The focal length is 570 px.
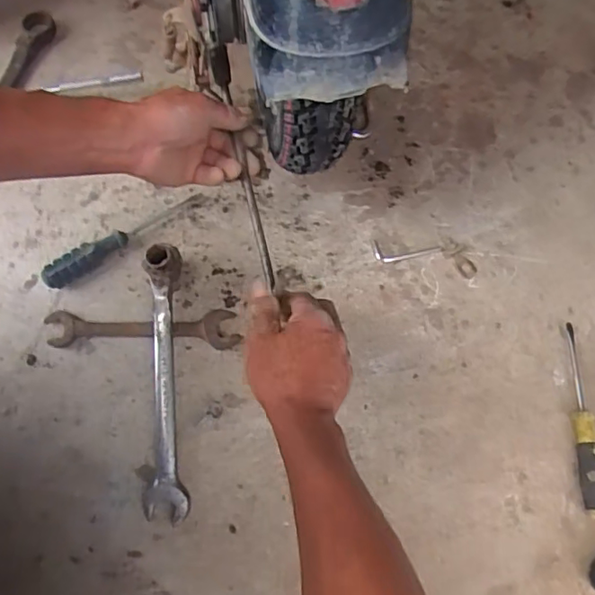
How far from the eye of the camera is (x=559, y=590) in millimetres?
538

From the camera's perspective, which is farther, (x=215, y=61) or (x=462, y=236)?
(x=462, y=236)

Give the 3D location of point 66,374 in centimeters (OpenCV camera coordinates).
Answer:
(-24.1, 8.0, 59.1)

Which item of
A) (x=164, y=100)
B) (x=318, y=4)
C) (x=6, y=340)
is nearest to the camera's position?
(x=318, y=4)

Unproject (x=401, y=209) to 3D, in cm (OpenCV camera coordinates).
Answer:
(12.3, -10.4, 67.5)

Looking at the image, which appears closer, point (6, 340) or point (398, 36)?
point (398, 36)

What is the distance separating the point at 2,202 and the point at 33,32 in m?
0.238

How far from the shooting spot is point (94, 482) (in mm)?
561

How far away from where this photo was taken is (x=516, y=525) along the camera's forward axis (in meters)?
0.553

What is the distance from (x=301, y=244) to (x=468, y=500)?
322 millimetres

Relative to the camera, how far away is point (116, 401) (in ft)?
1.927

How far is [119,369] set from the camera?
59.4 cm

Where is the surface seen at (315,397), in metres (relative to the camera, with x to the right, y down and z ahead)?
(0.013, 0.073, 0.415)

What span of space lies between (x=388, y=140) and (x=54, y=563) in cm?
59.0

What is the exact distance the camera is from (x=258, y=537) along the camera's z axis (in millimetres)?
539

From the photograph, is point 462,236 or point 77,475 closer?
point 77,475

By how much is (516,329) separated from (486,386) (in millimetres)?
78

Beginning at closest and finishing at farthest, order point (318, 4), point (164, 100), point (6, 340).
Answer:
1. point (318, 4)
2. point (164, 100)
3. point (6, 340)

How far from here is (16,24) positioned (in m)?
0.727

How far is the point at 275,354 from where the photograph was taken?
1.422ft

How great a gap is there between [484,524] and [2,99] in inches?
22.07

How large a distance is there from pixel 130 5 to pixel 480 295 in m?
0.611

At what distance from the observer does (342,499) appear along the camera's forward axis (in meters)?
0.340
